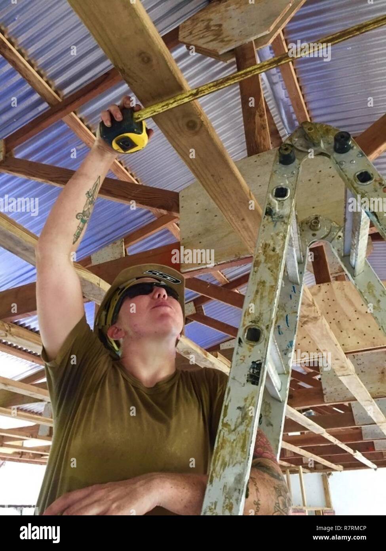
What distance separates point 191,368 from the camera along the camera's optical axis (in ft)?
14.6

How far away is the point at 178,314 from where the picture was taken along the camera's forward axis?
1.67m

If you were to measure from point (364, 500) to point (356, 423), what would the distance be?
28.9ft

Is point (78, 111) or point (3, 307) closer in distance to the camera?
point (3, 307)

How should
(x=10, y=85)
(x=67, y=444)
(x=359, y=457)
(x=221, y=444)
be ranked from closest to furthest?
1. (x=221, y=444)
2. (x=67, y=444)
3. (x=10, y=85)
4. (x=359, y=457)

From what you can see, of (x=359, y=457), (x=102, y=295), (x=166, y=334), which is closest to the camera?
(x=166, y=334)

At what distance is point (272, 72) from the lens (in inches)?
147

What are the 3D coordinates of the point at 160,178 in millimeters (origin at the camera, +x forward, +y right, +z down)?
(4586, -344, -1025)

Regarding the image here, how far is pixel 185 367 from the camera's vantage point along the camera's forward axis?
4.24 m

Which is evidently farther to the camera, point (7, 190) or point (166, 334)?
point (7, 190)

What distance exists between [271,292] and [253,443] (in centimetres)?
37

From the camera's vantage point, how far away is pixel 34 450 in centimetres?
816

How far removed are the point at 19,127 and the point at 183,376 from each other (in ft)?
9.75

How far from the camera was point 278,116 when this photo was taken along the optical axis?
4258 mm

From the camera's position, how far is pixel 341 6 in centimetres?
326

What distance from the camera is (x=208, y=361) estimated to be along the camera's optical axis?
3.35m

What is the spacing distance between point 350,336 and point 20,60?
3229 millimetres

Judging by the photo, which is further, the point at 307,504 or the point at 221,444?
the point at 307,504

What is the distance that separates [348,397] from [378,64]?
3150 millimetres

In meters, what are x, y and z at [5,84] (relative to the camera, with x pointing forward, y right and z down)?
(3.29, -1.42, -1.45)

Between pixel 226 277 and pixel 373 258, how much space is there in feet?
6.85

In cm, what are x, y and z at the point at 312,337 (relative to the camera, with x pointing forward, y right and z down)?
(256, 71, 37)

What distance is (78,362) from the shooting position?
4.75 feet
